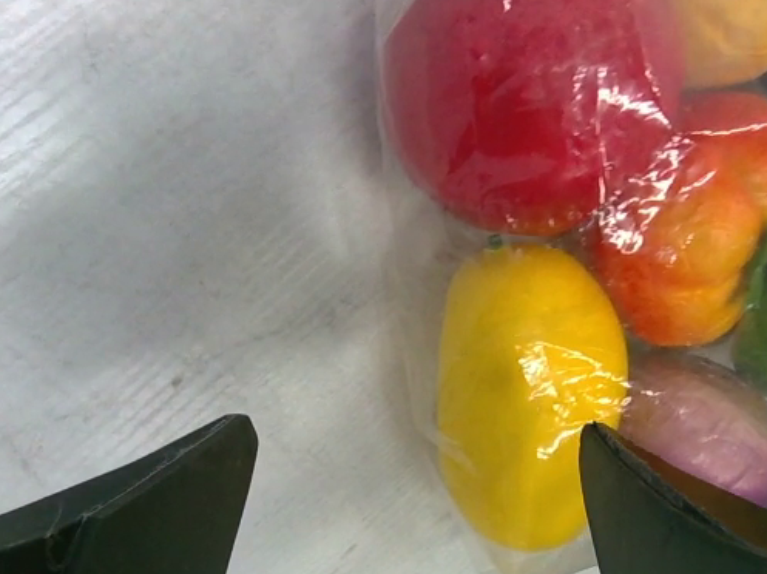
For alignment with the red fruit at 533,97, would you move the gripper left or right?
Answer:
Right.
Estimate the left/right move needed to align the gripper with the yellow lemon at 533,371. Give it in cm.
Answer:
3.2 centimeters right.
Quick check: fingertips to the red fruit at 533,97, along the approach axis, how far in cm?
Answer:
About 5.5 centimeters.
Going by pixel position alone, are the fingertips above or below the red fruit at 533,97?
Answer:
Below.
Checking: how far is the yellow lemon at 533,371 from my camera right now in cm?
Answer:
About 16.8 centimeters.
